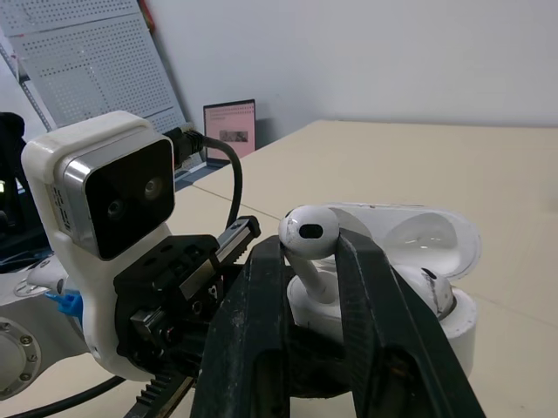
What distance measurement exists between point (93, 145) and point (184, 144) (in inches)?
1.73

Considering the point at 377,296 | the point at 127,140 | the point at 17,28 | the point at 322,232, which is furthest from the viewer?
the point at 17,28

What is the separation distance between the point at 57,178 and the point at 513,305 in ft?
1.081

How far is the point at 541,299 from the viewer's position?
0.279 m

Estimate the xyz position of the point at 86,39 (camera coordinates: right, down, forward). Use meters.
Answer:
(-0.651, -0.585, 1.114)

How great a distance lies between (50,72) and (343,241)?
4.404ft

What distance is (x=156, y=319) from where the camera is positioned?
0.418 feet

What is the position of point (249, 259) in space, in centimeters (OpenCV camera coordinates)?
(-0.7, 1.1, 8.1)

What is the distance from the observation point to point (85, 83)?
3.739 ft

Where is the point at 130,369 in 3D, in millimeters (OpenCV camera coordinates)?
(-64, 66, 142)

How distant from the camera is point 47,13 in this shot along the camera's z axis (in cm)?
105.0

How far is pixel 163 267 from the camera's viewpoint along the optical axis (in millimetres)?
136

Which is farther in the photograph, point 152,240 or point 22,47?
point 22,47

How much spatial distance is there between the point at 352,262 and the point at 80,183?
3.45 inches

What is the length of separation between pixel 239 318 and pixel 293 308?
4.8 cm

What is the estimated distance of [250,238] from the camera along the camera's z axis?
177mm

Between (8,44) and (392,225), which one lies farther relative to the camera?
(8,44)

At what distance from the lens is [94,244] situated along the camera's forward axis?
0.389 ft

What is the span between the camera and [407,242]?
4.47 inches

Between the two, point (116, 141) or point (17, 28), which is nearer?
point (116, 141)

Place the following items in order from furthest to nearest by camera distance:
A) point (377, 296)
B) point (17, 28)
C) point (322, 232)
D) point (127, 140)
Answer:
point (17, 28), point (127, 140), point (322, 232), point (377, 296)

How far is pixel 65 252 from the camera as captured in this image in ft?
0.402

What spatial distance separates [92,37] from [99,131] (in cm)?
128.4
